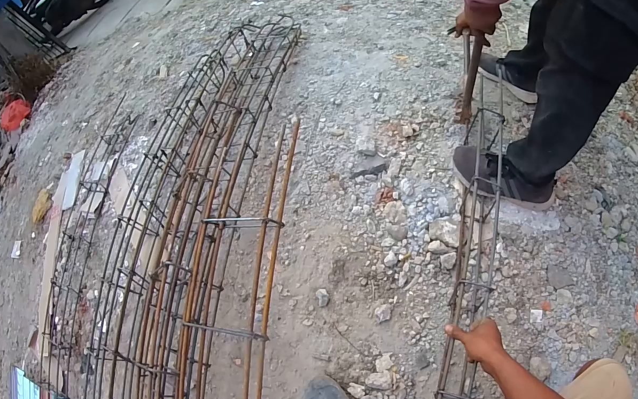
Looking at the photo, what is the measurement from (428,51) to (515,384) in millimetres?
1056

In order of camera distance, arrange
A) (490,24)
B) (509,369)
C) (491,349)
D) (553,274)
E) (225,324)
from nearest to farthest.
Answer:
1. (509,369)
2. (491,349)
3. (490,24)
4. (553,274)
5. (225,324)

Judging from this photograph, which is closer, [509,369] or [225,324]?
[509,369]

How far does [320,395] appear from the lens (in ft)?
1.868

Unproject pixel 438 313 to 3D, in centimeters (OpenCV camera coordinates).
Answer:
(25.9, 24.4, 64.8)

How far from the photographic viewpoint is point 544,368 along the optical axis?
49.5 cm

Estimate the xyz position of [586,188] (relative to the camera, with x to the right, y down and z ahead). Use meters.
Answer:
(0.705, -0.065, 0.667)

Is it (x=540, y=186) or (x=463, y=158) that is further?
(x=463, y=158)

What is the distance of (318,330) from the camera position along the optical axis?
0.698 metres

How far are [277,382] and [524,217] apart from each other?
2.328ft

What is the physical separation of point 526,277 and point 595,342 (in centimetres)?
24.7

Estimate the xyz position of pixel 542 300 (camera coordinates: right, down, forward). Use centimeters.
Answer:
(50.2, 21.1, 58.9)

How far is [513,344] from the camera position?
1.881 feet

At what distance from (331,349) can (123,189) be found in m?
0.888

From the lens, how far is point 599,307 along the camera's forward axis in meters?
0.530

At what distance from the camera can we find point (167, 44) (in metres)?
1.414

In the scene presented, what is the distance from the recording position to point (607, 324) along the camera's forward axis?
508mm

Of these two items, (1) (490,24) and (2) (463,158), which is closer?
(1) (490,24)

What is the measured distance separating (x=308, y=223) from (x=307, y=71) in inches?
22.22

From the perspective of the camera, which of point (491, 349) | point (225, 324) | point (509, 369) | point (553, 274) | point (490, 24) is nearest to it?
point (509, 369)

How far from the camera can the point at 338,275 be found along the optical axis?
0.748m

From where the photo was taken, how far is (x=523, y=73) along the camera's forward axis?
29.28 inches

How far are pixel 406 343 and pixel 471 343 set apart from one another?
0.216 meters
